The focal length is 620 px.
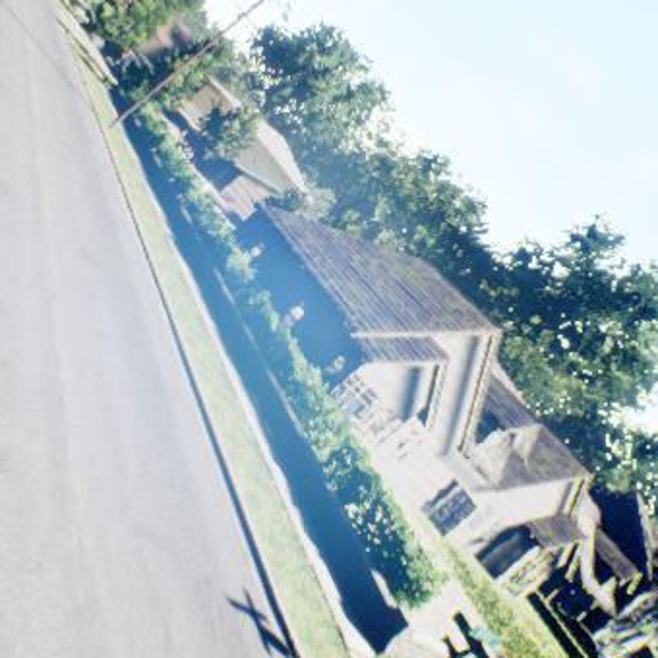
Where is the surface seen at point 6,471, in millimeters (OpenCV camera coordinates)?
(-3670, 1545, 7336)

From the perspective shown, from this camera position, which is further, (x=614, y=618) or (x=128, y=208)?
(x=614, y=618)

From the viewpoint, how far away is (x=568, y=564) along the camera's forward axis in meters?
38.7

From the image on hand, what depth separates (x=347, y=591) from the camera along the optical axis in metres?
14.3

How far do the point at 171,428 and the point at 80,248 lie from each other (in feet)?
17.3

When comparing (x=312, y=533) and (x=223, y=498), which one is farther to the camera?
(x=312, y=533)

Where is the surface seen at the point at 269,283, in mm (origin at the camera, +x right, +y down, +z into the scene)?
(-2530, -2074, 26098)

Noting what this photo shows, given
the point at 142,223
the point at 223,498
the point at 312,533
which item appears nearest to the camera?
the point at 223,498

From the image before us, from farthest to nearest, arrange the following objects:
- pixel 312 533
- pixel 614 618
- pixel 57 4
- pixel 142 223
1. pixel 57 4
2. pixel 614 618
3. pixel 142 223
4. pixel 312 533

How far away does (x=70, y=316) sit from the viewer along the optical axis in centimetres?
1151

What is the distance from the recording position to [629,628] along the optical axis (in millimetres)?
55111

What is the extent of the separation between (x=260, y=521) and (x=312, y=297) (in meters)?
12.7

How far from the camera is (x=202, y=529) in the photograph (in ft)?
34.8

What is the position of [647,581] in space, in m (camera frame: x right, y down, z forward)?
(24.15, 18.59, 51.53)

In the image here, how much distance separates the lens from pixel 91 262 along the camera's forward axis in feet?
47.6

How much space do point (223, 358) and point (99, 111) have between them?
19.7 meters

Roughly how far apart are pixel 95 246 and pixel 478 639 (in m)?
11.8

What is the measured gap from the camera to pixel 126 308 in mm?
14482

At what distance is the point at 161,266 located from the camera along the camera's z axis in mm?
19681

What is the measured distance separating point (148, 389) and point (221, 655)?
5.18 metres

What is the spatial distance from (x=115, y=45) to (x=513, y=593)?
211 ft

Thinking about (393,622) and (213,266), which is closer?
(393,622)

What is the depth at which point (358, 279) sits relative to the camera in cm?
2542
